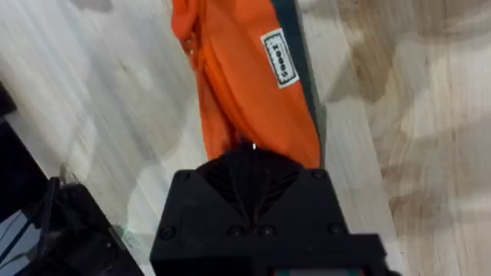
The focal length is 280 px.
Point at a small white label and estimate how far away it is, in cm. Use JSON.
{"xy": [280, 58], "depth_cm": 20.2}
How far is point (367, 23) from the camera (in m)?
0.201
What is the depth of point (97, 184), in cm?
38.9
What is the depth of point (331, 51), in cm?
21.7
